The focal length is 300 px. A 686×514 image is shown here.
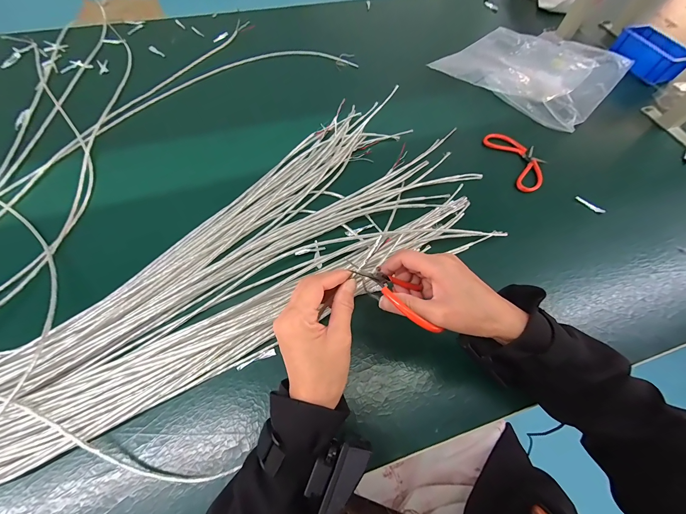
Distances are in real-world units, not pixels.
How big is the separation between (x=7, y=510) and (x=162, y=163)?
17.77 inches

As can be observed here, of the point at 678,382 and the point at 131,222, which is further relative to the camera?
the point at 678,382

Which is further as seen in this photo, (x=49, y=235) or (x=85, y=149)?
(x=85, y=149)

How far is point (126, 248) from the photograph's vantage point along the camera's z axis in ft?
1.414

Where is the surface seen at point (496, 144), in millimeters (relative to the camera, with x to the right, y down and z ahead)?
(280, -205, 541)

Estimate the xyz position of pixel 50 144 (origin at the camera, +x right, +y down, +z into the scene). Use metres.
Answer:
(-0.494, -0.189, 0.500)

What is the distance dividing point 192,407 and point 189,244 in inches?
8.18

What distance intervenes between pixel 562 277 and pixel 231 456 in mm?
479

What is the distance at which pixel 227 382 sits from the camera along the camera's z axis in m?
0.341

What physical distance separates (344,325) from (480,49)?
2.394 feet

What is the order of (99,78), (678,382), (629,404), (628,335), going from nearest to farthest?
(629,404) < (628,335) < (99,78) < (678,382)

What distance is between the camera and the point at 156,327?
1.193ft

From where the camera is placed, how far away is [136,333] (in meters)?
0.353

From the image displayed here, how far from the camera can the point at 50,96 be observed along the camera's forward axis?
53.8 centimetres

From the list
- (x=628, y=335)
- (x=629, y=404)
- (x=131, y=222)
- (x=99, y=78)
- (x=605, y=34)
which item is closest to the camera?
(x=629, y=404)

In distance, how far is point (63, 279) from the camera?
1.235ft

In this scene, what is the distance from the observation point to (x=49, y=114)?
0.529 metres

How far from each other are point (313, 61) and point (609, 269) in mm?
680

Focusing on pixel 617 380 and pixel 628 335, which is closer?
pixel 617 380

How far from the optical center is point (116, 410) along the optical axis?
1.032 feet

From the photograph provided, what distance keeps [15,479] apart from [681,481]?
604 millimetres

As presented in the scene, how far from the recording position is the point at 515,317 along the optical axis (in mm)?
272

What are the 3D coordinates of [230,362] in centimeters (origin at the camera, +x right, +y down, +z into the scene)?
(-13.2, 12.3, 34.5)
